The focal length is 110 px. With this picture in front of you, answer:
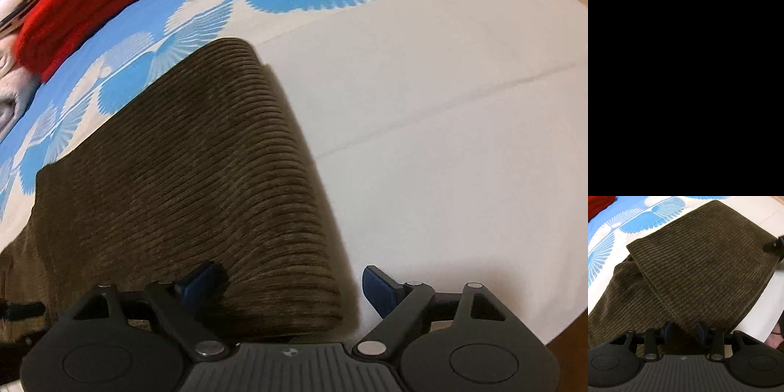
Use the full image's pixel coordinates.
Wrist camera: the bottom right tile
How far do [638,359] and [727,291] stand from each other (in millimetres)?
142

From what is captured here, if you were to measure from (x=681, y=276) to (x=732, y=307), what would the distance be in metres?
0.09

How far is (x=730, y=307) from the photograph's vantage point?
0.15 metres

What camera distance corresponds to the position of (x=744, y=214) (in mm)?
236

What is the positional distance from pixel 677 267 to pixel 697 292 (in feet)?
0.17

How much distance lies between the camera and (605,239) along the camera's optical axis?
10.75 inches

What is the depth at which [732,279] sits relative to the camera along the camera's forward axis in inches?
6.37

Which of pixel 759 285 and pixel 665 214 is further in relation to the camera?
pixel 665 214

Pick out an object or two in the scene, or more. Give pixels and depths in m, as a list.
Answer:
- pants (703,260): 0.176 m

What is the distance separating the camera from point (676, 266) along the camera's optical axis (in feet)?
0.56

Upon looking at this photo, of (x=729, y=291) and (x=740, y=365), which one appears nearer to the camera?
(x=740, y=365)

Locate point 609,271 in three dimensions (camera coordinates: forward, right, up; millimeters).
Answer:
(218, -179, 55)

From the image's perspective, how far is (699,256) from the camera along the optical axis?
180mm

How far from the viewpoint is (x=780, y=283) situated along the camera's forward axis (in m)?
0.17

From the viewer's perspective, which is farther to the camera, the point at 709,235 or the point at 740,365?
the point at 709,235

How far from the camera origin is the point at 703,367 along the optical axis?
50 mm

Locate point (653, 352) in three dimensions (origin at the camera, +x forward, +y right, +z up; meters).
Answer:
(0.063, -0.021, -0.038)

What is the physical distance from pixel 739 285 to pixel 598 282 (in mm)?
303
